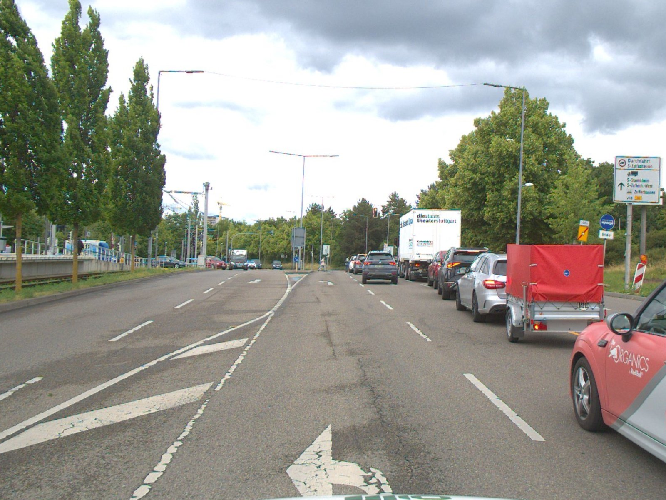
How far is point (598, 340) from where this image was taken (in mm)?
5625

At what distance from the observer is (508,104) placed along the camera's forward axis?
45953 mm

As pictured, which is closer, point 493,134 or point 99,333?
point 99,333

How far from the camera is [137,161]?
114ft

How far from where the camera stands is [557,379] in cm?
799

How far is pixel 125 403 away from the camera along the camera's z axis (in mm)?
6714

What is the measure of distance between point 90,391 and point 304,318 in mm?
7580

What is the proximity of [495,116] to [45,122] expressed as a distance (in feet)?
106

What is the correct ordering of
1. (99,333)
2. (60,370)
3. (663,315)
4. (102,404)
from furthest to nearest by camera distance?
(99,333), (60,370), (102,404), (663,315)

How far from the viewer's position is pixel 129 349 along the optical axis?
9.99 m

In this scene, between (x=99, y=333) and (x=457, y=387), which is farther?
(x=99, y=333)

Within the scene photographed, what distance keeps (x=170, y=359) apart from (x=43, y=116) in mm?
13891

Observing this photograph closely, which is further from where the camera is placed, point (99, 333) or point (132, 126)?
point (132, 126)

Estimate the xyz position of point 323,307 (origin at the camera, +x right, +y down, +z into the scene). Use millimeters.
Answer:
(-249, 1406, 17366)

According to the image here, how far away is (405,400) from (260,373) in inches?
84.4

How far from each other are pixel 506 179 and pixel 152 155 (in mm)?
21944

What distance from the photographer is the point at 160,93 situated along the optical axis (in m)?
39.3

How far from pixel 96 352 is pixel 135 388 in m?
2.66

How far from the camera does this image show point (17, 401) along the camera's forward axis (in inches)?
264

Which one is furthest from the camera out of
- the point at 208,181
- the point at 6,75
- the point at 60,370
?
the point at 208,181

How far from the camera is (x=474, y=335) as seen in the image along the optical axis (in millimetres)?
12120

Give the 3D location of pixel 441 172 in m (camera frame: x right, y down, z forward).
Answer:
(10.14, -6.93, 62.72)

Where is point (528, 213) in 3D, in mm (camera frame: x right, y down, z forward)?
(12281, -2197, 41742)
